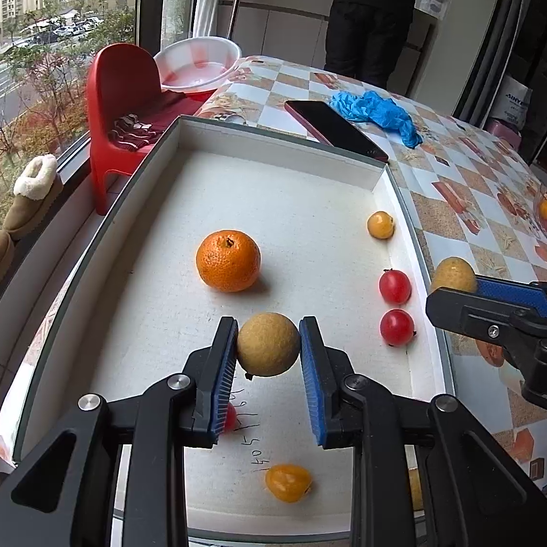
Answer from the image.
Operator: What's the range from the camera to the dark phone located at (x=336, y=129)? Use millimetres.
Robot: Roughly 364 mm from the viewpoint.
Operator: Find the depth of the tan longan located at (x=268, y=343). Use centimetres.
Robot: The tan longan located at (x=268, y=343) sits about 10.3 cm away.
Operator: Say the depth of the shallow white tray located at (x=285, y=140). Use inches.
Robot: The shallow white tray located at (x=285, y=140) sits about 10.5 in away.
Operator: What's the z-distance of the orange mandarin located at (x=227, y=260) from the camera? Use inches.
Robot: Estimated at 6.3 in.
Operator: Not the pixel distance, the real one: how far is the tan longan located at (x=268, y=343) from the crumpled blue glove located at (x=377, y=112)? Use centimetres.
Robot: Close to 43.6 cm.
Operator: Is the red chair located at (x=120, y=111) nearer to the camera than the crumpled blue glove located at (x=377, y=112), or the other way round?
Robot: The crumpled blue glove, I think.
